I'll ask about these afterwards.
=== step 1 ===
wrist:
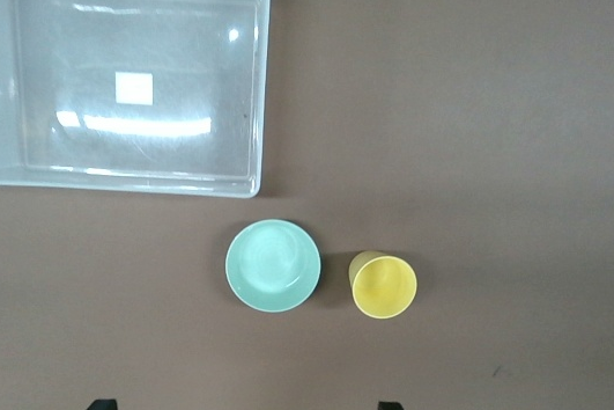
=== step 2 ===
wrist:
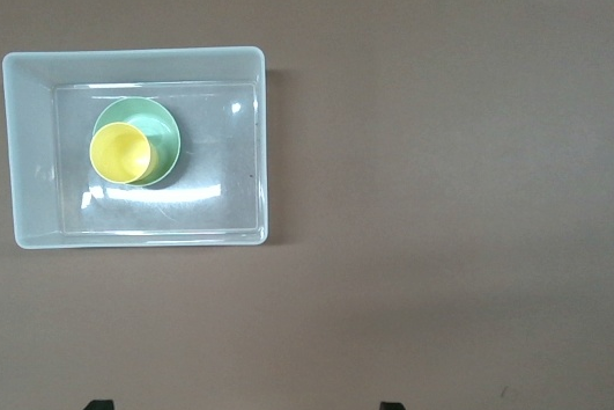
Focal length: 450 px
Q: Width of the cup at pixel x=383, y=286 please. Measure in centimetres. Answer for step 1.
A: 8.2
